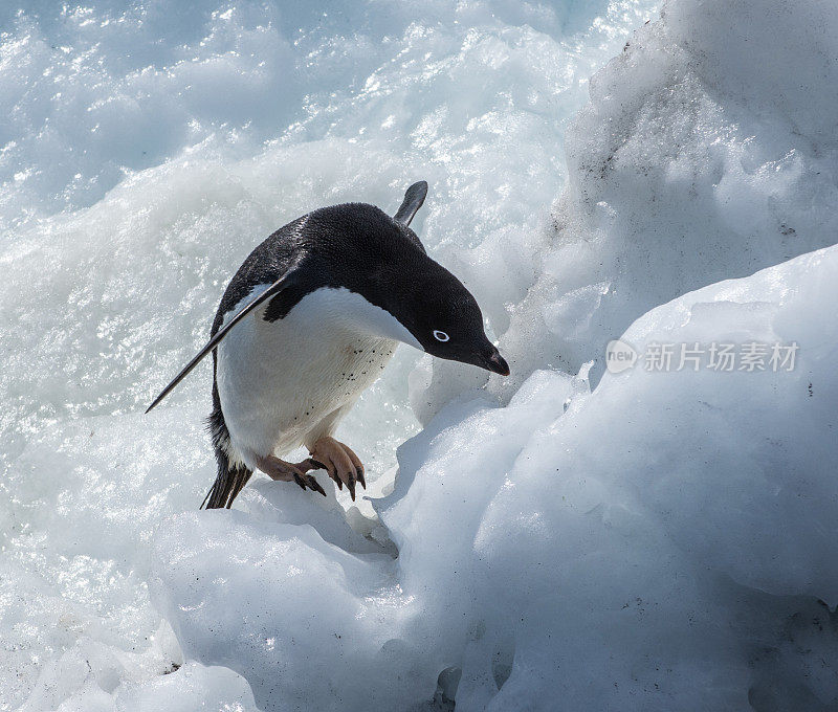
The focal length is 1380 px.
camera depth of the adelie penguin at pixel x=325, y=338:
1.87 m
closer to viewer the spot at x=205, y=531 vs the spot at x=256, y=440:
The spot at x=205, y=531
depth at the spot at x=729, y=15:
1.78 m
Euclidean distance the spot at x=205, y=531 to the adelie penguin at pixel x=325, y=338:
0.36 m
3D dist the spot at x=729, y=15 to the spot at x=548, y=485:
0.69 m
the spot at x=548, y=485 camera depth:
1.51 m
